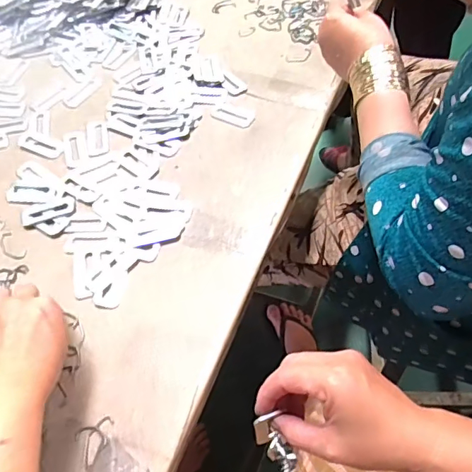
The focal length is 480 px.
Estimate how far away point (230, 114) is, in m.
0.645
